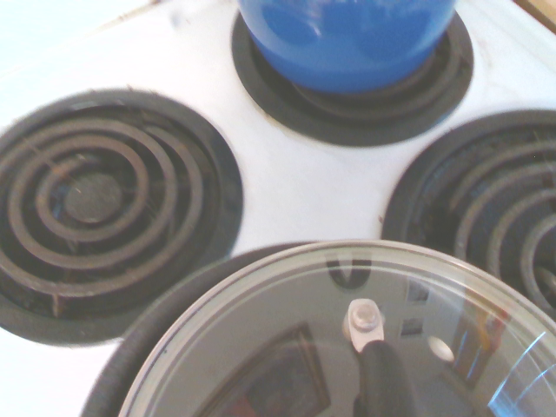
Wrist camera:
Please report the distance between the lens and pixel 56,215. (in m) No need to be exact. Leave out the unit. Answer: 0.33
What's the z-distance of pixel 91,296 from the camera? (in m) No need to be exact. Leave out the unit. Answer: 0.31
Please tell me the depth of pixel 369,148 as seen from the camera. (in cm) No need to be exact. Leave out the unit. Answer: 37
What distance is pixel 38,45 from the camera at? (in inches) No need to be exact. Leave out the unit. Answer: 16
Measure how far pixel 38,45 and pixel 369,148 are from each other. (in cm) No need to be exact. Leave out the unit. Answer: 26
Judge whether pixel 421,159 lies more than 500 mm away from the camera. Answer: no
